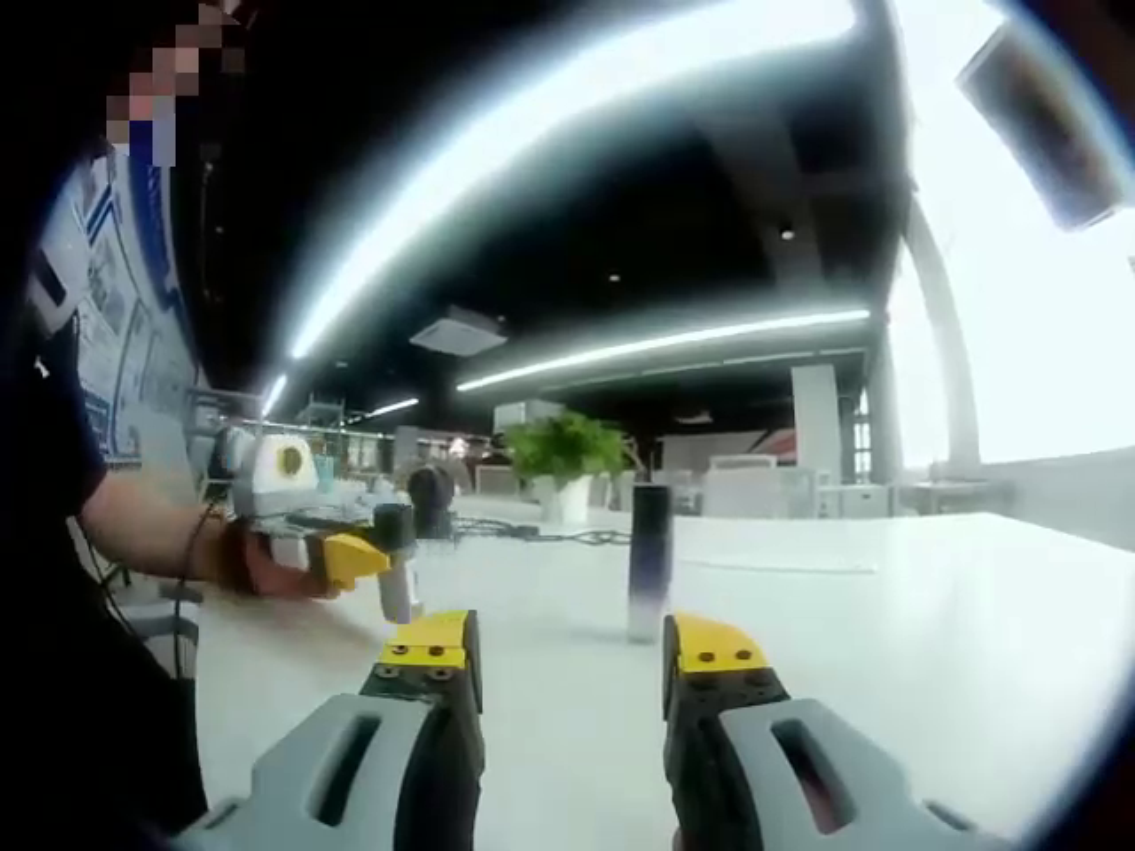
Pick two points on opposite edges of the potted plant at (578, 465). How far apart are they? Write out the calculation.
Physical span ≈ 25.9 cm
Endpoints: (529, 480), (621, 453)
Span in the image = √((621 − 529)² + (480 − 453)²) = 96 px
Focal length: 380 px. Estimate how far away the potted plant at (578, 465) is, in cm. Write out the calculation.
Distance from the camera = focal length × physical span ÷ span in the image = 380 × 25.9 ÷ 96 = 102.5 cm
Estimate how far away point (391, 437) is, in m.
4.896
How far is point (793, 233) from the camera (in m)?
2.149
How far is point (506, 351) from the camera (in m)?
4.490
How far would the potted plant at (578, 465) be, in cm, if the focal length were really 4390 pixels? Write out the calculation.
Distance from the camera = focal length × physical span ÷ span in the image = 4390 × 25.9 ÷ 96 = 1184.4 cm
